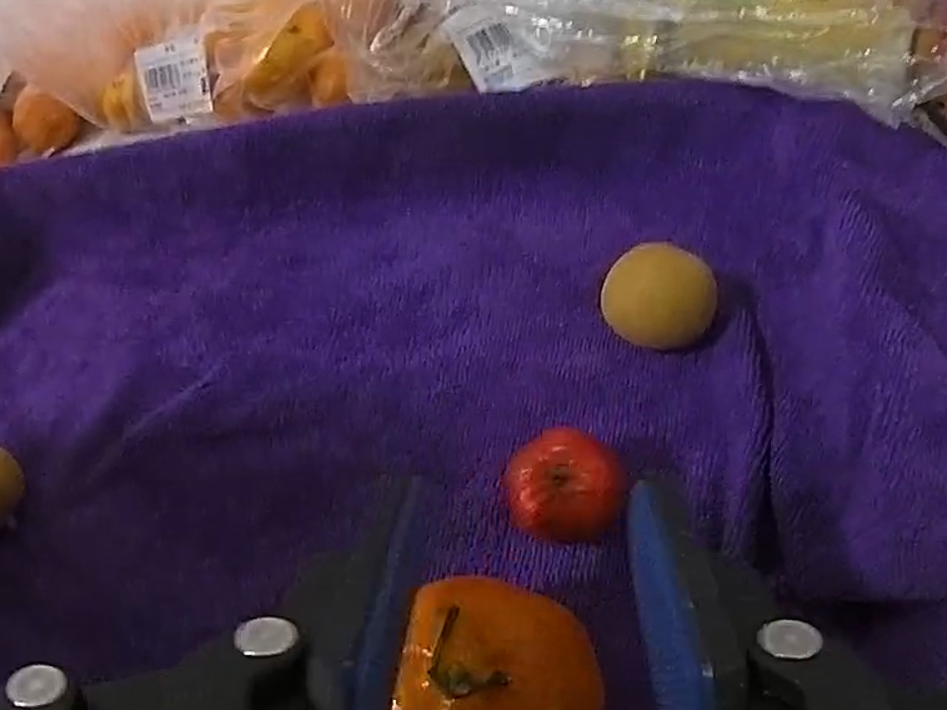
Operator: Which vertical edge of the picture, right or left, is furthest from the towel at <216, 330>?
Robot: Right.
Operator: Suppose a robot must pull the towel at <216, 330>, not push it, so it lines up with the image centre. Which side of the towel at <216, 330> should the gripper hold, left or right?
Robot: Right.
